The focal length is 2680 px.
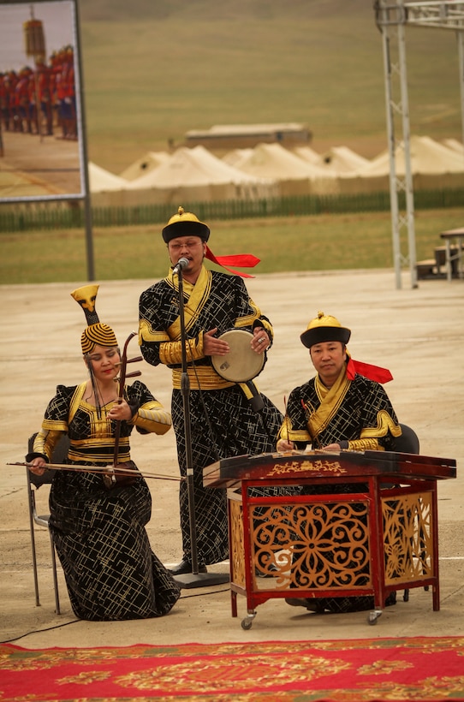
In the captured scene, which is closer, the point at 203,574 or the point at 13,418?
the point at 203,574

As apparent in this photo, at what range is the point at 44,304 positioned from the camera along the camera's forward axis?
50.8 metres

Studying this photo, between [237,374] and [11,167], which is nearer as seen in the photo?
[237,374]

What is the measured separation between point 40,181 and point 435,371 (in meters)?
29.4

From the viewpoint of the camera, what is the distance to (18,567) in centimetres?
1389

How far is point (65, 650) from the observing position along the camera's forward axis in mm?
10502

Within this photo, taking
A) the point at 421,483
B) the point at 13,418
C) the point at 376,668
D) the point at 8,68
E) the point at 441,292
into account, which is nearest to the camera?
the point at 376,668

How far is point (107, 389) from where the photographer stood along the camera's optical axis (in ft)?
39.7

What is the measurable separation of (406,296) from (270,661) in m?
34.3

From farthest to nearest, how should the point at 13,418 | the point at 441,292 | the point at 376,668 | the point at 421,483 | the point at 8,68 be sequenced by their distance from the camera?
the point at 8,68 > the point at 441,292 > the point at 13,418 > the point at 421,483 > the point at 376,668

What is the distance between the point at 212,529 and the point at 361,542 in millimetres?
2520

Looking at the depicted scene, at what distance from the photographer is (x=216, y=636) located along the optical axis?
10787 mm

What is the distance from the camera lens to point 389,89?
141 feet

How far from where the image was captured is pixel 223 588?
42.0ft

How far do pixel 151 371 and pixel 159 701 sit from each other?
66.8 feet

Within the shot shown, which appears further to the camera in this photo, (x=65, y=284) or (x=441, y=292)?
(x=65, y=284)

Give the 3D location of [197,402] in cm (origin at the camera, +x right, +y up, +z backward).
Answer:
(-17, -26, -1349)

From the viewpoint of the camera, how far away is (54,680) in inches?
378

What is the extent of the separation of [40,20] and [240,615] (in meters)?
43.7

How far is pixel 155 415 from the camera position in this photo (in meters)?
12.0

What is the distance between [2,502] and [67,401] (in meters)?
5.23

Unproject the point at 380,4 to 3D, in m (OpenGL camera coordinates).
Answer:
(2.33, 5.44, -42.01)

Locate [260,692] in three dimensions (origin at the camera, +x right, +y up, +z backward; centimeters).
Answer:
(10, -114, -896)
